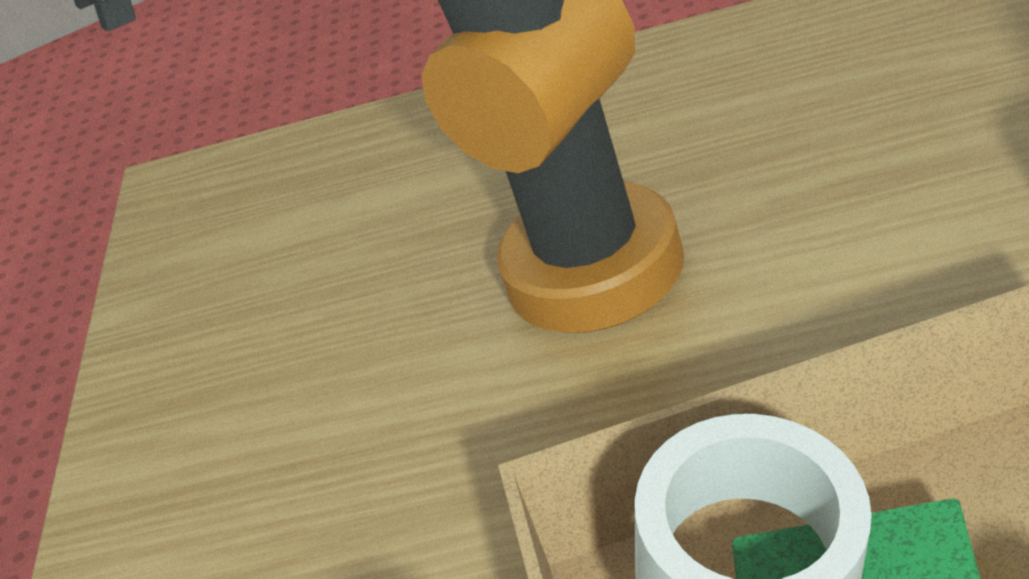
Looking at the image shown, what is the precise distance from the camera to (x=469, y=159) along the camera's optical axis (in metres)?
1.229

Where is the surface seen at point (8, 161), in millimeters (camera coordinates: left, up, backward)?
(917, 232, -3151)

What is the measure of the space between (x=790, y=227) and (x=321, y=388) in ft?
1.005

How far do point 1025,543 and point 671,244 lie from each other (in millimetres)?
300

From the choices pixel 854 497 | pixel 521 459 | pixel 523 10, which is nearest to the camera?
pixel 854 497

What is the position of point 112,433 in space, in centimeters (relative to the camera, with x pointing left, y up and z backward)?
(25.4, -9.1, -109.8)

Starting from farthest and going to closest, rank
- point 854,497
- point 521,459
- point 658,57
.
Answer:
1. point 658,57
2. point 521,459
3. point 854,497

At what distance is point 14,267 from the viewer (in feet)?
9.397

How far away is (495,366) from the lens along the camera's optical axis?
1047mm

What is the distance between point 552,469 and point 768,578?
12.4 cm

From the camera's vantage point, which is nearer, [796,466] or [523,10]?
[796,466]

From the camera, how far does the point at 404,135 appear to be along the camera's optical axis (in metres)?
1.278

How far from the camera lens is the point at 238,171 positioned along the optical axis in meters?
1.303

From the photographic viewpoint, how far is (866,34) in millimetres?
1214

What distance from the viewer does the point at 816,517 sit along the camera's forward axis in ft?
2.621

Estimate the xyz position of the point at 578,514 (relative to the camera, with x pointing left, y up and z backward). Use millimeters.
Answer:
(-33, -115, -887)

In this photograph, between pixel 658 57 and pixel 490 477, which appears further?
pixel 658 57

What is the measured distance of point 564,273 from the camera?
1.041m

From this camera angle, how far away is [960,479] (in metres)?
0.873

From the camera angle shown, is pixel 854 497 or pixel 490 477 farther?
pixel 490 477

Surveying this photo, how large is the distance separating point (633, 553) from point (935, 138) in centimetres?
37.2

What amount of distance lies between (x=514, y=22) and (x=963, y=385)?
1.000 feet

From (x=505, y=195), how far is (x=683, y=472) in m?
0.432
